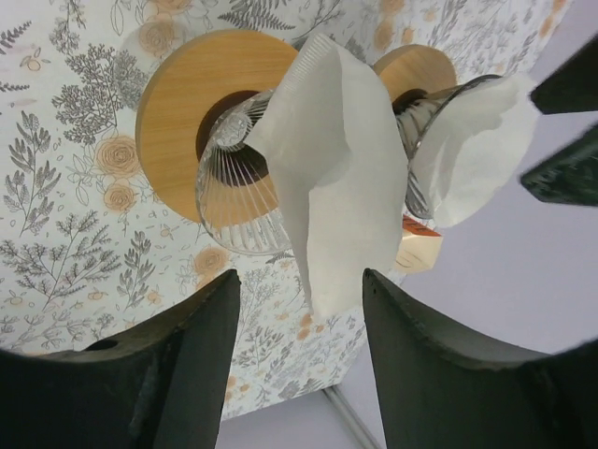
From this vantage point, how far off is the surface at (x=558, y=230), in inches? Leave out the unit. 22.9
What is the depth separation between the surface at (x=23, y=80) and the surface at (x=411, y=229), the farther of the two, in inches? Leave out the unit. 8.4
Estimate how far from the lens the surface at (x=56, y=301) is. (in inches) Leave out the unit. 14.5
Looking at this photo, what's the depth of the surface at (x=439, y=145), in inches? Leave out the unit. 8.8
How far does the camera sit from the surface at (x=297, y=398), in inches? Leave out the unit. 32.8
